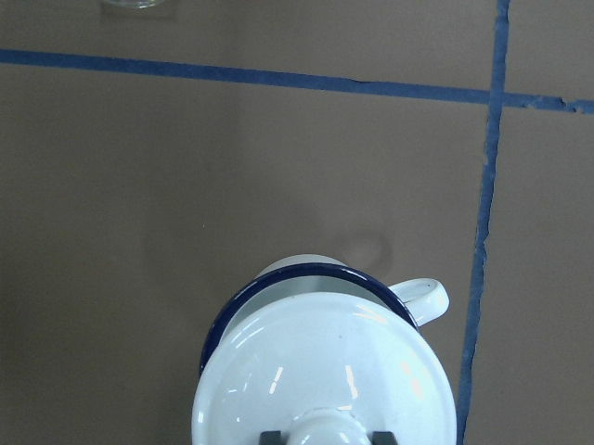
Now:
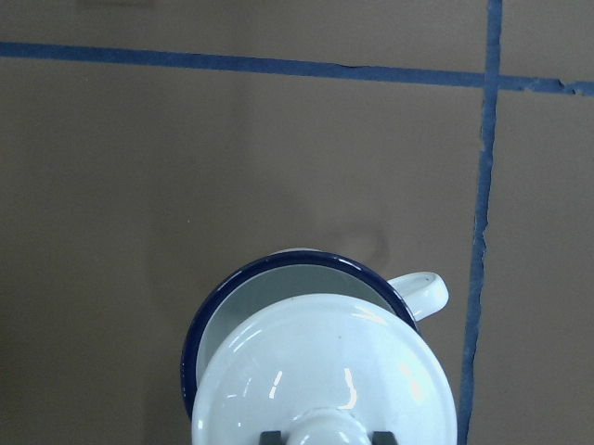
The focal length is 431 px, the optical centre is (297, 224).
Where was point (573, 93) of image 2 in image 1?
[573, 111]
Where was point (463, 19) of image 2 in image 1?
[471, 37]
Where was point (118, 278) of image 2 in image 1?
[137, 278]
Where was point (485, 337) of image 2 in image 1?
[484, 341]
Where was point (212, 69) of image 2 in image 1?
[229, 82]
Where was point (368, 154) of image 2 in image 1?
[376, 165]
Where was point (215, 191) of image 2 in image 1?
[231, 198]
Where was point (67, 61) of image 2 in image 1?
[91, 71]
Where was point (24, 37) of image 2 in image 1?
[51, 47]
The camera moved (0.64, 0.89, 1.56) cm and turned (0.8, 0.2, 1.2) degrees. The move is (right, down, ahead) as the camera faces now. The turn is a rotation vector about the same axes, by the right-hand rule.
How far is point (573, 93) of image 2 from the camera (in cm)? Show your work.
Same point in image 1: (573, 111)
Lens distortion: small
With the camera's turn undone = (573, 111) rotated by (-0.8, -0.2, -1.2) degrees = (568, 112)
Parallax in y = 112 - 93 = 19 px
Pixels from centre = 112 - 224 = -112 px
Depth = (focal length * move down - pixels from centre * move ahead) / parallax = (431 * 0.89 - (-112) * 1.56) / 19 = (383.59 - (-174.72)) / 19 = 558.31 / 19 = 29.4 cm
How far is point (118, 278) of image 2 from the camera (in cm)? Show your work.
Same point in image 1: (137, 278)
Lens distortion: small
With the camera's turn undone = (137, 278) rotated by (-0.8, -0.2, -1.2) degrees = (136, 288)
Parallax in x = 136 - 118 = 18 px
Pixels from centre = 136 - 297 = -161 px
Depth = (focal length * move right - pixels from centre * move ahead) / parallax = (431 * 0.64 - (-161) * 1.56) / 18 = (275.84 - (-251.16)) / 18 = 527 / 18 = 29.3 cm
